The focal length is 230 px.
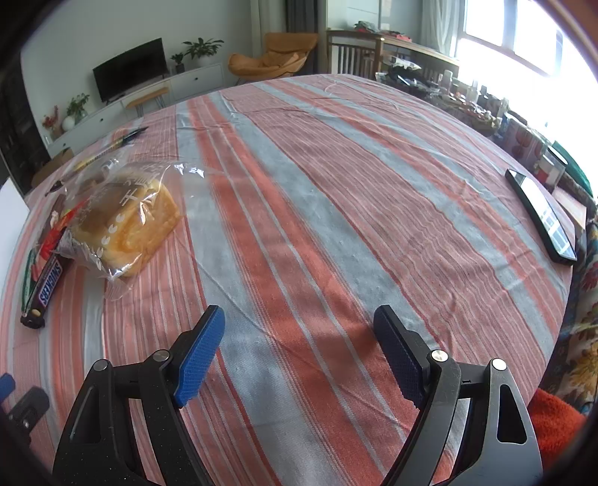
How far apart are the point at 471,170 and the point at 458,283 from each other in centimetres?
18.5

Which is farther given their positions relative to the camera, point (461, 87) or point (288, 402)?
point (461, 87)

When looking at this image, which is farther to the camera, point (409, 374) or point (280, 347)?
point (280, 347)

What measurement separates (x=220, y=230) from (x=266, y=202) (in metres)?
0.042

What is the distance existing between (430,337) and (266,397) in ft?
0.305

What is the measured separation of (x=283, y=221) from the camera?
0.163 meters

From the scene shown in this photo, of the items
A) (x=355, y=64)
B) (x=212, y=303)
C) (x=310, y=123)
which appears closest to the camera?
(x=212, y=303)

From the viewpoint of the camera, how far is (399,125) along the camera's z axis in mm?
279

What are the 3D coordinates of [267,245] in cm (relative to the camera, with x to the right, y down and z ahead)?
(-1.9, -0.2, 15.0)

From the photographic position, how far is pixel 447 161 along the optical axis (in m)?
0.222

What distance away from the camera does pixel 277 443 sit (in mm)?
78

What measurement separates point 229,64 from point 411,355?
7.329ft

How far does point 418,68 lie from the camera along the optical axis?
127.4 centimetres

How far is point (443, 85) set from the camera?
25.44 inches

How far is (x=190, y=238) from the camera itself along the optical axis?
0.156m

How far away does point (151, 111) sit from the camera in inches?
71.49

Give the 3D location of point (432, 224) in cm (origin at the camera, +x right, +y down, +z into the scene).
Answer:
(10.6, -1.8, 15.8)

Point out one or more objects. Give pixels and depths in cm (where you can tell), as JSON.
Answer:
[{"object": "phone", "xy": [542, 214]}, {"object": "bread", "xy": [127, 221], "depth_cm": 11.2}]
